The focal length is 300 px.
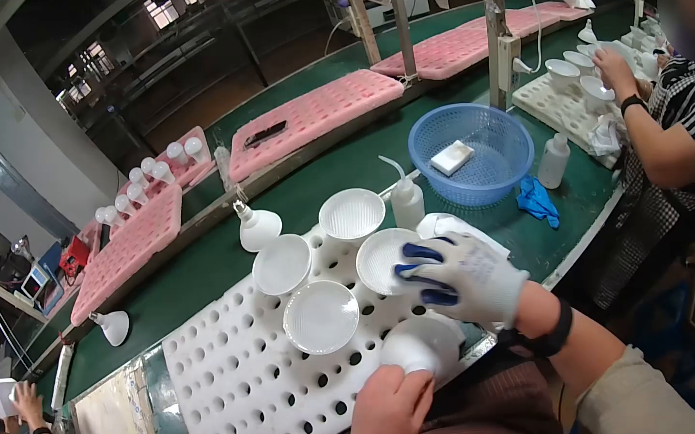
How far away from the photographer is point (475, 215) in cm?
59.7

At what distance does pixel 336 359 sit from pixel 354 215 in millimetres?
252

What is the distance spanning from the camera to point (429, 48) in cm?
97.7

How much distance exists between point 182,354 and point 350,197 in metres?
0.49

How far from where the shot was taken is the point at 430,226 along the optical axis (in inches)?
21.72

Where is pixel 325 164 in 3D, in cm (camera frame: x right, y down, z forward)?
(-6.0, -14.2, 79.8)

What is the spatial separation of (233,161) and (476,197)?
0.66m

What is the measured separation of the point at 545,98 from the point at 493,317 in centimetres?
78.6

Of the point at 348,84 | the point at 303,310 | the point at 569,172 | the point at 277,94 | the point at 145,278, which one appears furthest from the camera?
the point at 277,94

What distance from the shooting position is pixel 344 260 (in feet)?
1.88

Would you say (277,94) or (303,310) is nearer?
(303,310)

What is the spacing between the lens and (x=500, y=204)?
23.31 inches

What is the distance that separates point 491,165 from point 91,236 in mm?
1526

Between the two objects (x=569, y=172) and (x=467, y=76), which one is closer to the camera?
(x=569, y=172)

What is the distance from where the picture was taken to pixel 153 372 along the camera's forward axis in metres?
0.56

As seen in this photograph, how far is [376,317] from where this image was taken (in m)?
0.48

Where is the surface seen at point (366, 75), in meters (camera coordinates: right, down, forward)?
(0.067, -0.477, 0.919)

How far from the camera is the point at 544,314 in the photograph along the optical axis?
253 millimetres

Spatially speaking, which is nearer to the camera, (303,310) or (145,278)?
(303,310)

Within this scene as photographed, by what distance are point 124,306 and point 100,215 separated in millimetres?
437

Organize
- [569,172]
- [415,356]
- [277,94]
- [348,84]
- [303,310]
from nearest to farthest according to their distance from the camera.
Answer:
[415,356]
[303,310]
[569,172]
[348,84]
[277,94]

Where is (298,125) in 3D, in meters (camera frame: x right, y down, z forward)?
(-0.135, -0.256, 0.797)

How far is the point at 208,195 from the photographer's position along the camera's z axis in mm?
1041
